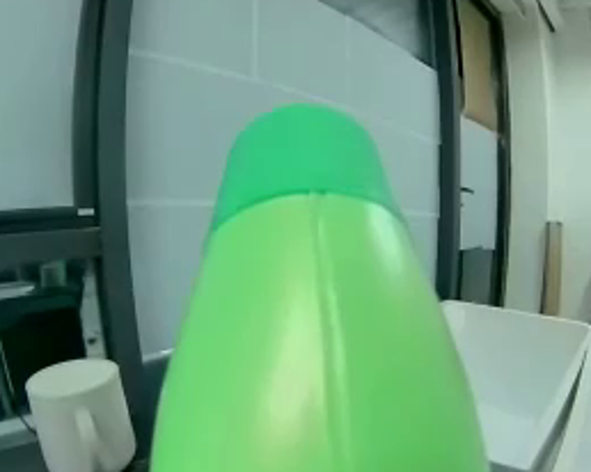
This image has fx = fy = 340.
Prompt: Would you say the point at (216, 106) sits under 2 metres away from the camera? Reply YES or NO.
Response: YES

Prompt: So how far away from us is the point at (479, 282) in this picture, in m? Round it.
Response: 2.2 metres

Prompt: i need the depth for the point at (28, 363)
Give it in m. Round it.
Response: 0.7 metres

Prompt: Say which is more distant from the camera: the point at (566, 150) or the point at (314, 17).
Response: The point at (566, 150)

Prompt: Could you work out the distance between the point at (314, 17) and the point at (28, 363), in m? Round it.
Response: 1.4 metres

